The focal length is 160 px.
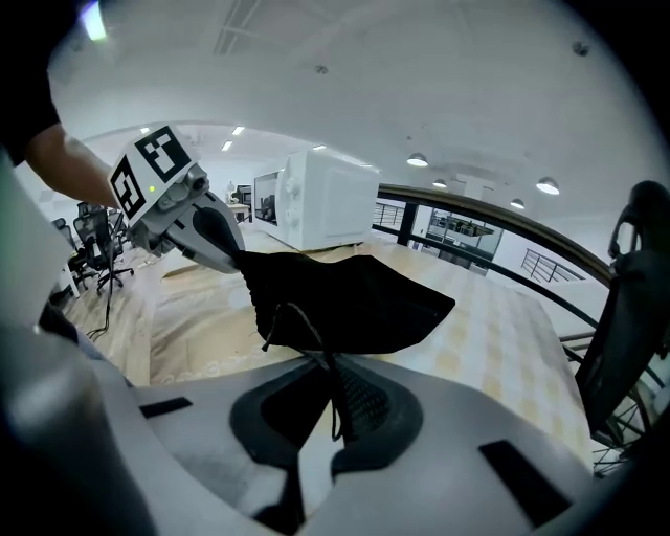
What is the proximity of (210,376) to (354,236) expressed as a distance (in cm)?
48.8

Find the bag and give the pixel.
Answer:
[356, 298]

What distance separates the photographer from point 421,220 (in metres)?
6.406

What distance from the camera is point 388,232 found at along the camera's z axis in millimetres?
817

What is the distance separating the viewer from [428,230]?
6.304 m

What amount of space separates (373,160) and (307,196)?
5196mm

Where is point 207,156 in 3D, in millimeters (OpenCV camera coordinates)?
(-4183, -3917, 3593)

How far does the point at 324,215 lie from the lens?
1.271ft

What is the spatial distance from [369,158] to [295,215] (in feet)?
16.567

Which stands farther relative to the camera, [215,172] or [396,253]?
[215,172]

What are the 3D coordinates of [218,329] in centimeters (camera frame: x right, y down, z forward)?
(-14.6, 6.7, 16.5)

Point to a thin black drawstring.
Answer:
(304, 317)

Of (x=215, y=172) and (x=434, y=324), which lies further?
(x=215, y=172)

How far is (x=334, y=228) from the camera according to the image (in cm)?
43.2

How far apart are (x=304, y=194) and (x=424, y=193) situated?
23.21 inches

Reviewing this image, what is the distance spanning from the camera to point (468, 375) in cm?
13.7

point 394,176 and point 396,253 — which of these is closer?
point 396,253

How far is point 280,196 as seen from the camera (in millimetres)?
376

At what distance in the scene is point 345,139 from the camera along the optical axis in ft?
10.205
